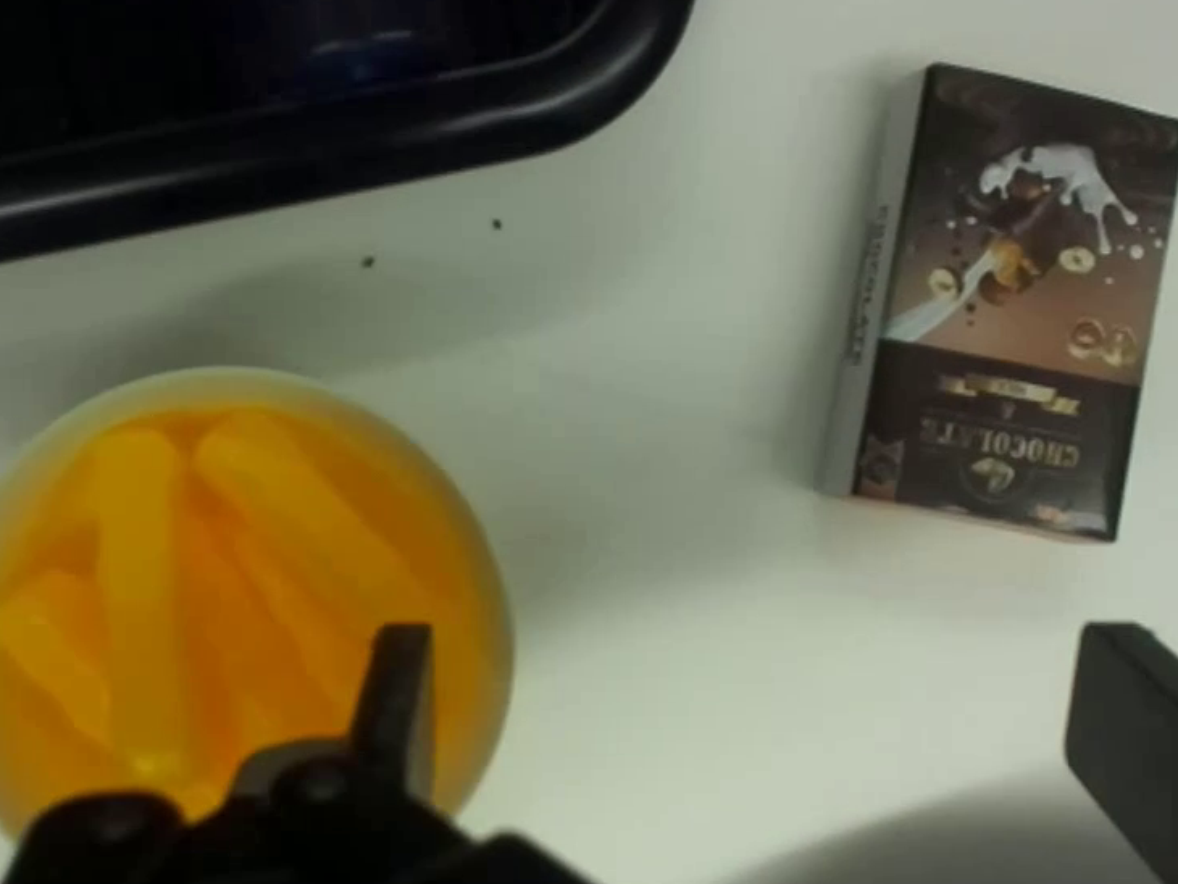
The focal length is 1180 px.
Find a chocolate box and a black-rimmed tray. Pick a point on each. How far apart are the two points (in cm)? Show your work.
Chocolate box: at (1014, 308), depth ≈ 20.8 cm
Black-rimmed tray: at (386, 136), depth ≈ 17.8 cm
Offset across the image ≈ 10.9 cm
Depth offset = 20.8 − 17.8 = 3.0 cm
Total distance = √(offset across the image² + depth offset²) = √(10.9² + 3.0²) = 11.3 cm
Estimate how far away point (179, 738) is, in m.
0.147
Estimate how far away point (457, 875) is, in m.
0.095
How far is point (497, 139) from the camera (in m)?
0.182
